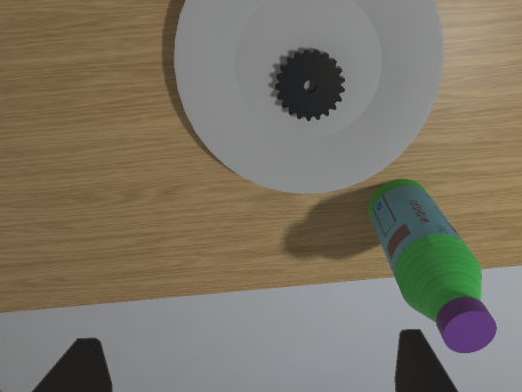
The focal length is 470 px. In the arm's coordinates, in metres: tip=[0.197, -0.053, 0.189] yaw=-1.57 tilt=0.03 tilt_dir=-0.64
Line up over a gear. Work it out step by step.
Gear: pixel (306, 72)
Going straight down, the gripper lands at: (268, 100)
Offset right in the picture ~ 0.029 m
Offset up in the picture ~ 0.022 m
Picture right, in the arm's axes = (cos(yaw), sin(yaw)) = (cos(-1.57), sin(-1.57)) = (0.001, -1.000)
Picture up, in the arm's axes = (-sin(yaw), cos(yaw)) = (1.000, 0.001)
Move = offset right * picture right + offset up * picture up = 0.029 * (0.001, -1.000) + 0.022 * (1.000, 0.001) = (0.022, -0.029) m
Goal = tip + move = (0.197, -0.053) + (0.022, -0.029) = (0.219, -0.082) m
Distance to move = sqrt(0.022**2 + (-0.029)**2) = 0.036 m
Lined up before the move (within 0.02 m)? 0.036 >= 0.02, so no
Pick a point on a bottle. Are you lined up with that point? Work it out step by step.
Bottle: pixel (432, 264)
Going straight down, the gripper lands at: (268, 100)
Offset right in the picture ~ 0.099 m
Offset up in the picture ~ -0.078 m
Picture right, in the arm's axes = (cos(yaw), sin(yaw)) = (cos(-1.57), sin(-1.57)) = (0.001, -1.000)
Picture up, in the arm's axes = (-sin(yaw), cos(yaw)) = (1.000, 0.001)
Move = offset right * picture right + offset up * picture up = 0.099 * (0.001, -1.000) + (-0.078) * (1.000, 0.001) = (-0.078, -0.099) m
Goal = tip + move = (0.197, -0.053) + (-0.078, -0.099) = (0.119, -0.152) m
Distance to move = sqrt((-0.078)**2 + (-0.099)**2) = 0.126 m
Lined up (within 0.02 m)? 0.126 >= 0.02, so no
